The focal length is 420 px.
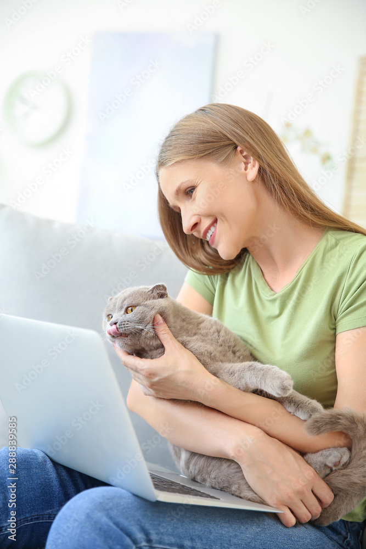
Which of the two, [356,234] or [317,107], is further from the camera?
[317,107]

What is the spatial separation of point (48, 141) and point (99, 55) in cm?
62

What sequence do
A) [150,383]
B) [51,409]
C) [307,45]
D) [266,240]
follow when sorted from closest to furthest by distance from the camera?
[51,409]
[150,383]
[266,240]
[307,45]

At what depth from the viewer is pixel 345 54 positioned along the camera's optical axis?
2.31 metres

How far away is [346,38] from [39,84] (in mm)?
1857

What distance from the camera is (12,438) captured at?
1005 millimetres

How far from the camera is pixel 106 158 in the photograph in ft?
8.59

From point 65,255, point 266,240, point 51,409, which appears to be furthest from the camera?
point 65,255

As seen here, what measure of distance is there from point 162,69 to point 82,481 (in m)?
2.28

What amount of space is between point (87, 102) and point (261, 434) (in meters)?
2.35

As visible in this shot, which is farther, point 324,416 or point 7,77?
point 7,77

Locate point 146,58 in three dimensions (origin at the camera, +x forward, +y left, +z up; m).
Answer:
(2.52, 0.22, 1.30)

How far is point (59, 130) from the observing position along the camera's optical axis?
268 cm

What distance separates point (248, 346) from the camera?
1.17 m

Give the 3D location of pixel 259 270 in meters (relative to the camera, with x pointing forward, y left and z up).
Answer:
(1.28, -0.23, 0.01)

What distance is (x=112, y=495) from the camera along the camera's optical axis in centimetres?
76

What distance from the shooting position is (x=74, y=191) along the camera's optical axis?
105 inches

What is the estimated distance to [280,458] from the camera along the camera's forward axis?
0.92 metres

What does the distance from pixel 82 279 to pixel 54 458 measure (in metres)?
0.60

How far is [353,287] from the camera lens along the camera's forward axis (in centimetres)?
104

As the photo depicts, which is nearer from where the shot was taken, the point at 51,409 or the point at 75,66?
the point at 51,409

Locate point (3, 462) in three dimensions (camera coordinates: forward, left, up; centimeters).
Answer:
(98, 42, -44)

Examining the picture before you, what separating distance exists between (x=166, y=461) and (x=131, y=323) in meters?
0.63
